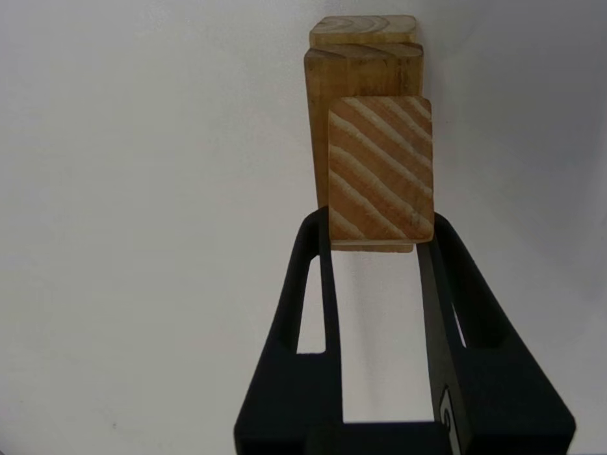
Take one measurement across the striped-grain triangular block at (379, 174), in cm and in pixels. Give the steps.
Physical size: about 2.3 cm
Edges: (327, 174), (432, 174)
Size in the image = 432 - 327 = 105 px
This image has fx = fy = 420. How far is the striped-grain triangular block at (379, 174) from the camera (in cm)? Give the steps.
Distance from the camera = focal length * physical size / size in the image = 420 * 2.3 / 105 = 9.2 cm
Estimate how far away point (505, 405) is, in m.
0.066
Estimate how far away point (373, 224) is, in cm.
9.6
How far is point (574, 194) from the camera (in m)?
0.157
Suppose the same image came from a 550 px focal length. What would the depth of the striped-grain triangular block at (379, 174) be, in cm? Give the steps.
Distance from the camera = focal length * physical size / size in the image = 550 * 2.3 / 105 = 12.0 cm
